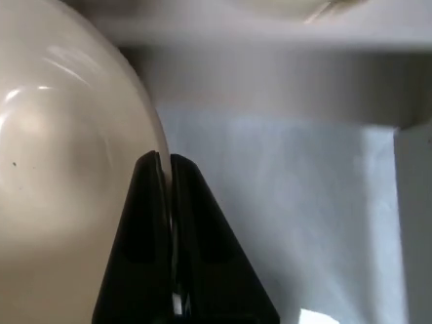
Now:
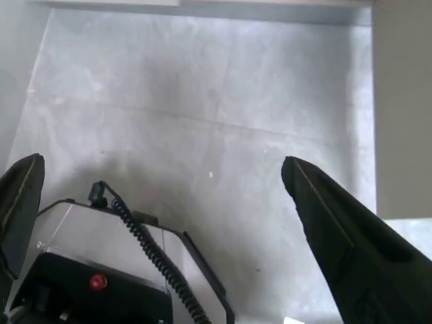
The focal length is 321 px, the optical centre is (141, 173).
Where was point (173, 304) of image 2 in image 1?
out of view
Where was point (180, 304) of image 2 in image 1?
out of view
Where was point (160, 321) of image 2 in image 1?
out of view
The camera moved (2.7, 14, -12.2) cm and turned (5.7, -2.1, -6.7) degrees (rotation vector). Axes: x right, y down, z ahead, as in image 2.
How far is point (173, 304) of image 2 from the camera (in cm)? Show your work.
In image 1: out of view, so can't triangulate
Estimated depth ≈ 50.9 cm
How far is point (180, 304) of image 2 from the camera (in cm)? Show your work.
In image 1: out of view, so can't triangulate
Estimated depth ≈ 50.3 cm
